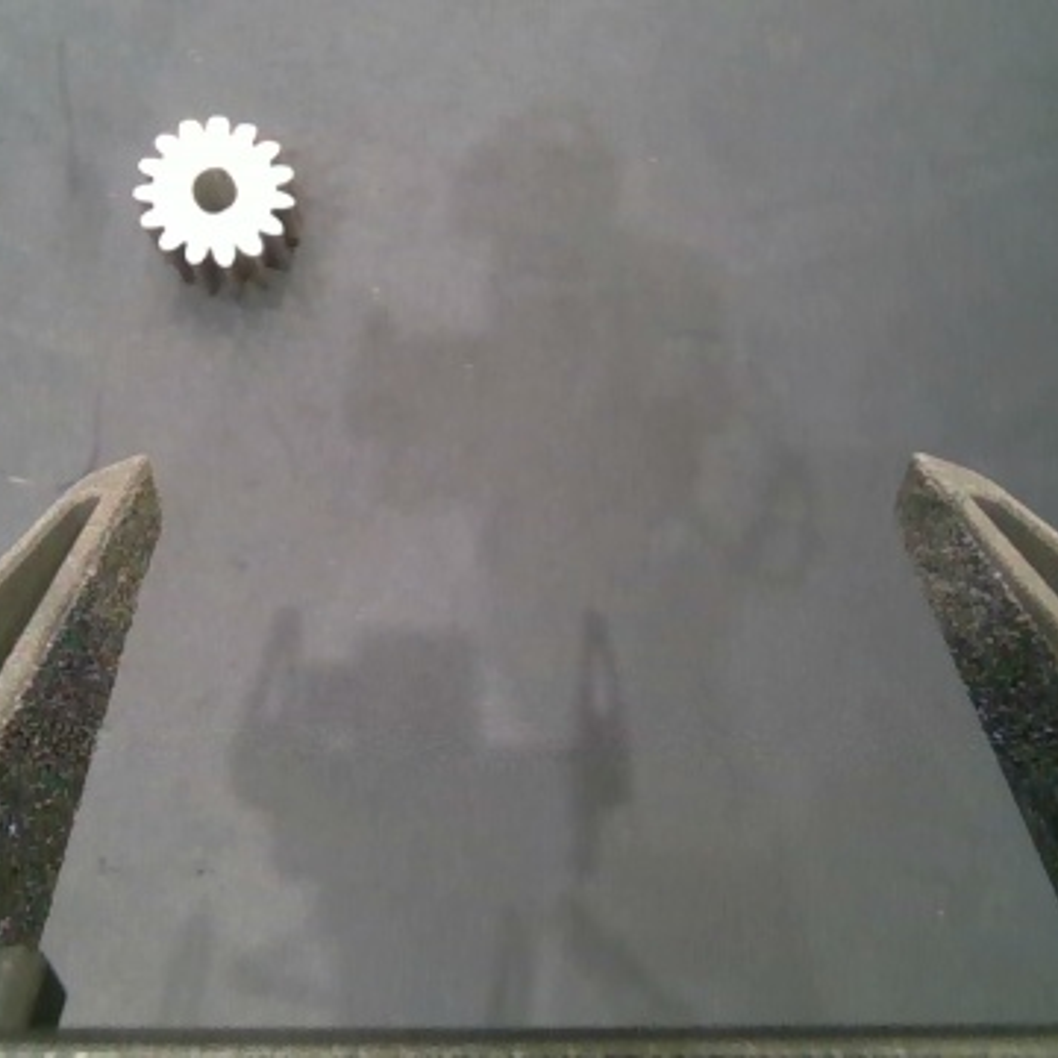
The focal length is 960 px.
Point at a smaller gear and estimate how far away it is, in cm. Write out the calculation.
Pixel: (221, 201)
Opposite edges: (192, 122), (245, 281)
Size in the image = sqrt((245 - 192)^2 + (281 - 122)^2) = 168 px
True size ≈ 5.2 cm
Distance = focal length * true size / size in the image = 960 * 5.2 / 168 = 29.7 cm
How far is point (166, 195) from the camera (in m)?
0.304
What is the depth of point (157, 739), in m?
0.320
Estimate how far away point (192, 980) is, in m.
0.315
